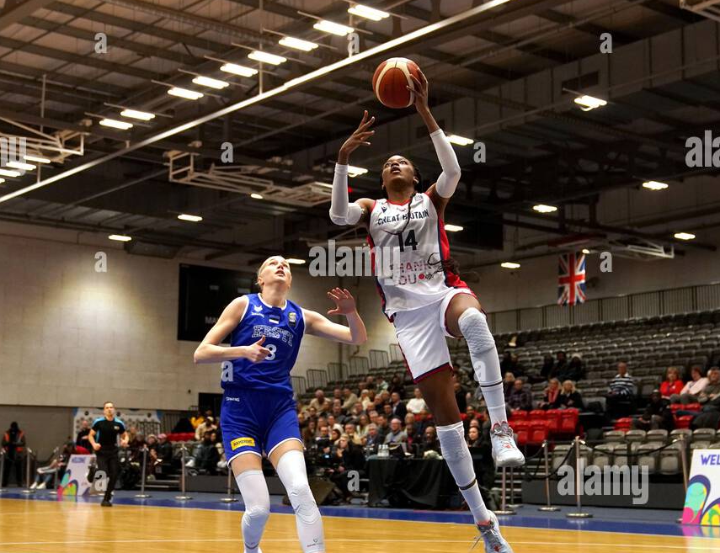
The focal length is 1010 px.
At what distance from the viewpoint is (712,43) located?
2048cm

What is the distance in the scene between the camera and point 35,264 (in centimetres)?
3418

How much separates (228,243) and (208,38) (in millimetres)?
15494

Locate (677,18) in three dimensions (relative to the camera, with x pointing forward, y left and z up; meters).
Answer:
(20.91, -6.50, 5.29)

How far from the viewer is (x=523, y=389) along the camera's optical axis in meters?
22.8

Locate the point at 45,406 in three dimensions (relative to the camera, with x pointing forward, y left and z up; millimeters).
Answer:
(33656, 10484, -4357)

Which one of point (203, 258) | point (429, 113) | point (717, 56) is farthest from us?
point (203, 258)

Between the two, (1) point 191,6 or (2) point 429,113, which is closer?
(2) point 429,113

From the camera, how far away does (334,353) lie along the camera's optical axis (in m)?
40.1

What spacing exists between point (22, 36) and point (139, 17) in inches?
119

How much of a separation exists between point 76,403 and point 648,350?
18.9m

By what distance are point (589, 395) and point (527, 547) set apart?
1404cm

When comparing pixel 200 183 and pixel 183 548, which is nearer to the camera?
pixel 183 548

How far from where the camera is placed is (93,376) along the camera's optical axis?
34.7 metres

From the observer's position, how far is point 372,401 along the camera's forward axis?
85.8 ft

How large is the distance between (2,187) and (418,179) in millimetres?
25573

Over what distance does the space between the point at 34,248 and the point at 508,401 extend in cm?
1934

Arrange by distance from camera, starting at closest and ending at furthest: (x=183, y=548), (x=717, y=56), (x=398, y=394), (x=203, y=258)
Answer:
(x=183, y=548) → (x=717, y=56) → (x=398, y=394) → (x=203, y=258)

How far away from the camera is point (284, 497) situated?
20.6 meters

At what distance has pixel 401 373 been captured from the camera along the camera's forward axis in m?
32.9

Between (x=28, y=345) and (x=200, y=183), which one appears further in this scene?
(x=28, y=345)

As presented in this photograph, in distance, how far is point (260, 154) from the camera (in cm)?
2910

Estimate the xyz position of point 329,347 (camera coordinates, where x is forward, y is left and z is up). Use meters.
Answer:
(39.81, 1.20, -2.79)
